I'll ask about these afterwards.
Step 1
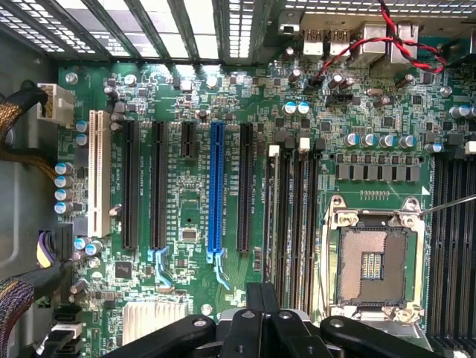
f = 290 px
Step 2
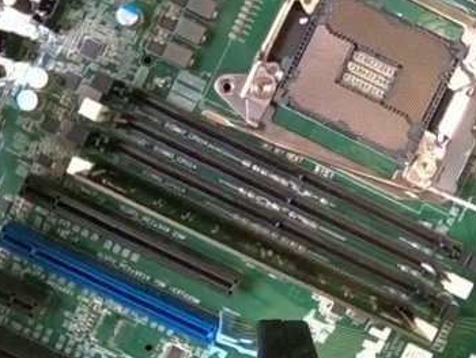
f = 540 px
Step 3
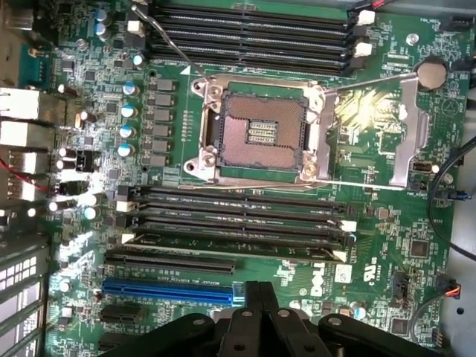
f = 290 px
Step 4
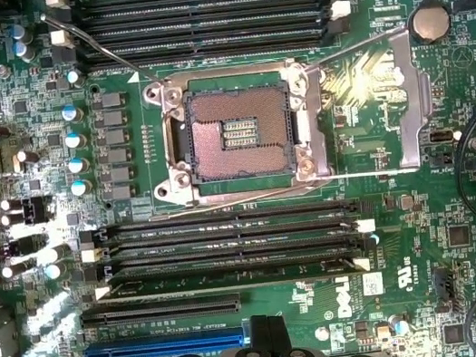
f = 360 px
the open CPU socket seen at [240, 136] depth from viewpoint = 205 mm
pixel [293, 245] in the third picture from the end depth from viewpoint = 212 mm
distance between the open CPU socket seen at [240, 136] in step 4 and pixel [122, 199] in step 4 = 77 mm
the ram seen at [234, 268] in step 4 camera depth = 202 mm
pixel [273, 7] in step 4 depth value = 203 mm
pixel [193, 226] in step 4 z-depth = 204 mm
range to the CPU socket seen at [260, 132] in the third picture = 205 mm
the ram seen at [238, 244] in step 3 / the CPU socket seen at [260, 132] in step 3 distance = 78 mm
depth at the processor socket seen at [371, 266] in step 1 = 217 mm
